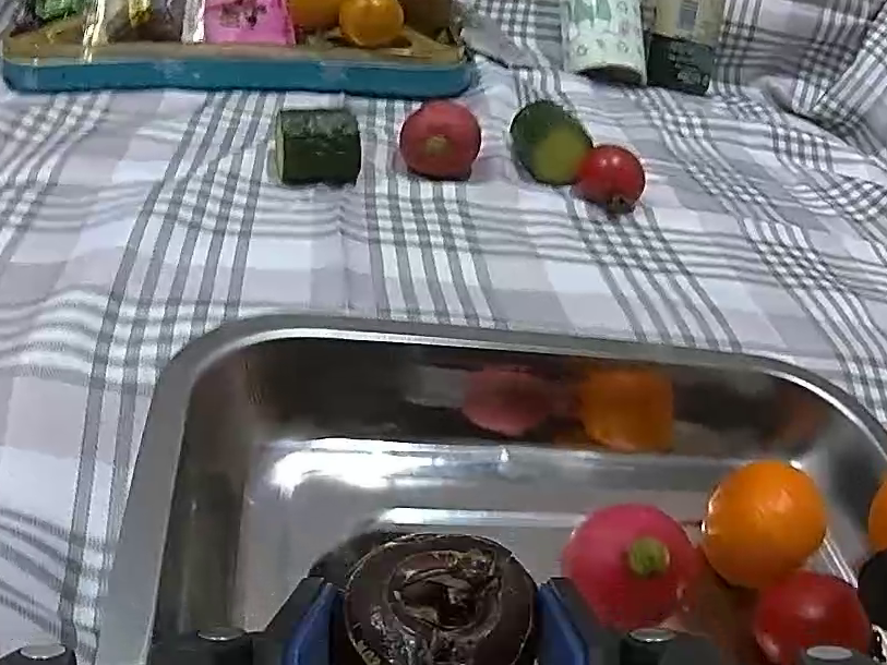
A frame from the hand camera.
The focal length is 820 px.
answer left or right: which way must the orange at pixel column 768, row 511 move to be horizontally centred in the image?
left
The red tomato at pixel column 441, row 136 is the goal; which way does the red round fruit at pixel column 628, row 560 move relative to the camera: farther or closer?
farther
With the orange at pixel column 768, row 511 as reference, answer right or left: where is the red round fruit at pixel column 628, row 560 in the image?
left
